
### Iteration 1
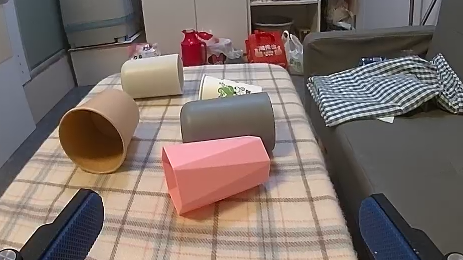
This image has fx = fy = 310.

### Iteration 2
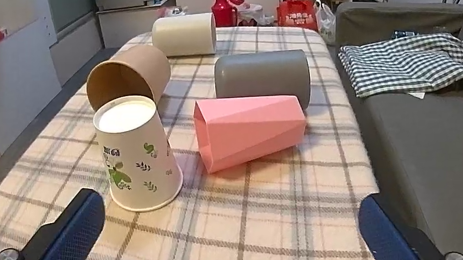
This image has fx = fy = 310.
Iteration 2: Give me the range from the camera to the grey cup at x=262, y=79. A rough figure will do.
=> 326 mm
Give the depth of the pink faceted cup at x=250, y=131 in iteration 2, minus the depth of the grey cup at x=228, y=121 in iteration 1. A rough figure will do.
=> -75 mm
